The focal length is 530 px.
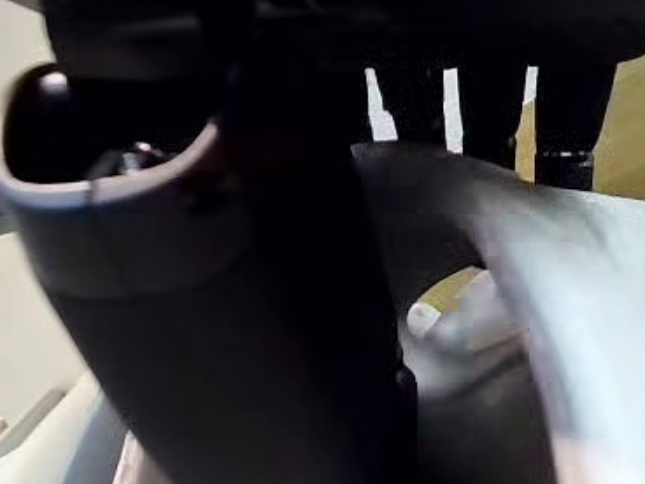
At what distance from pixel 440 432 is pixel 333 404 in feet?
0.145

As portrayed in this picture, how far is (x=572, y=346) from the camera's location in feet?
0.177

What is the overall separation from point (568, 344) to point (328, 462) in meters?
0.035

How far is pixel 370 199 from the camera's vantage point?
0.273 ft

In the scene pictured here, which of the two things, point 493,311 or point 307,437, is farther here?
point 493,311

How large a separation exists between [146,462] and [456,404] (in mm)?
55

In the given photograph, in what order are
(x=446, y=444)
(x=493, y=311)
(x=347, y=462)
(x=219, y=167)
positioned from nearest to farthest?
(x=219, y=167) < (x=347, y=462) < (x=446, y=444) < (x=493, y=311)

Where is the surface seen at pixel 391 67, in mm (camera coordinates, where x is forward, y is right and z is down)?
(76, 10, -26)

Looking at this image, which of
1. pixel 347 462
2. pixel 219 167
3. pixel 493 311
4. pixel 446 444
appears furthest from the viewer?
pixel 493 311

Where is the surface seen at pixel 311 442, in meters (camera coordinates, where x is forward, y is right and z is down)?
(0.068, -0.001, 0.024)

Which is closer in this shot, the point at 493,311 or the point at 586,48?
the point at 586,48

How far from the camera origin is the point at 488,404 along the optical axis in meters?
0.102

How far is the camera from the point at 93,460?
10.2 centimetres

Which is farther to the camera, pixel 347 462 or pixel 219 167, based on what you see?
pixel 347 462

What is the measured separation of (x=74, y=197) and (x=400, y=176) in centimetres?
4.6

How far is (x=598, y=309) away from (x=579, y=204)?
2.0 centimetres

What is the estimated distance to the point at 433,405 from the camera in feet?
0.350

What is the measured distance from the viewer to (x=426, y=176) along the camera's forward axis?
79 millimetres

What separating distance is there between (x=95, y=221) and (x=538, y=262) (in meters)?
0.048

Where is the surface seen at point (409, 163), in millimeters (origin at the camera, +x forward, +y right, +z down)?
(82, 14, -12)

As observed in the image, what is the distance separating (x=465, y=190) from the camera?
0.074m

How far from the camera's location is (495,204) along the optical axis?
7.0 cm

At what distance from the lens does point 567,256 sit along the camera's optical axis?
6.4 centimetres
